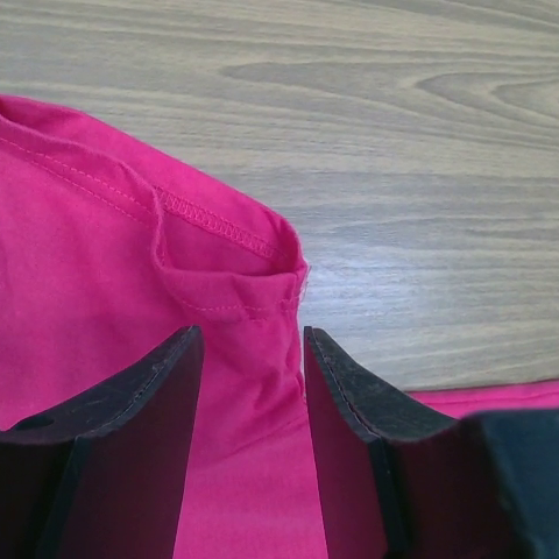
How far to the left or right of where the gripper is pointing is the cloth at (73, 245)? Roughly is fine.
Answer: Probably 7 cm to the left.
How far ahead along the tool axis is the cloth at (73, 245) from the TCP? Roughly is fine.
Answer: Approx. 5 cm.
